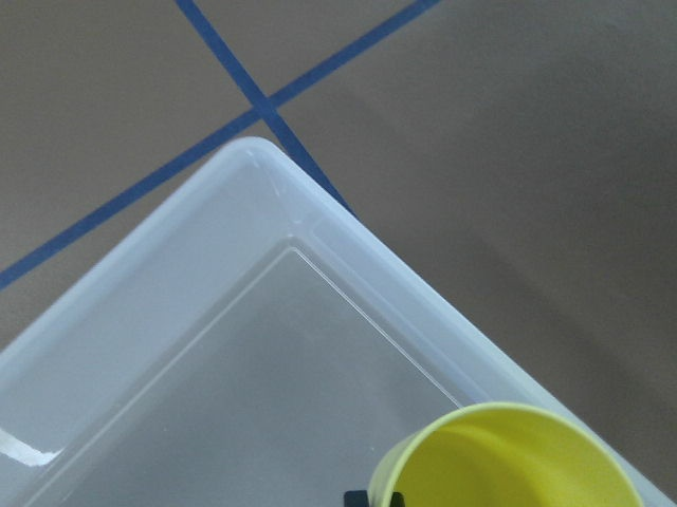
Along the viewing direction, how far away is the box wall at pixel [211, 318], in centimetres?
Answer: about 27.3 centimetres
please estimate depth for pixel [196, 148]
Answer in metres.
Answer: about 0.300 metres
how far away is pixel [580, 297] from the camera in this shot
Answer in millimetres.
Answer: about 264 millimetres
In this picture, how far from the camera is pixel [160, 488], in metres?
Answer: about 0.254 metres
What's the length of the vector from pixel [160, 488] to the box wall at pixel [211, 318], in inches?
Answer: about 3.6 inches
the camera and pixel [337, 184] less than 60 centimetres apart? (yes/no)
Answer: yes
